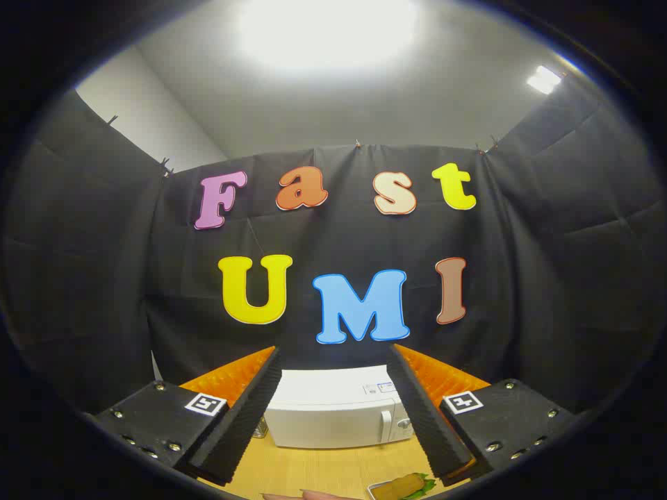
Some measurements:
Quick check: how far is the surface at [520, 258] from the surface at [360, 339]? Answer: 78.4 cm
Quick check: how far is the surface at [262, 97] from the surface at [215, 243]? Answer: 185.5 cm
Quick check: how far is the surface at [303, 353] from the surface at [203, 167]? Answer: 116.1 cm
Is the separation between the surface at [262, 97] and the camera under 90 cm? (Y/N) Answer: N
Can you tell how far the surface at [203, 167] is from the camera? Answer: 102.4 cm
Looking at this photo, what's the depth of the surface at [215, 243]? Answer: 88.3 cm
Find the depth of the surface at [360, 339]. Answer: 76.5 cm
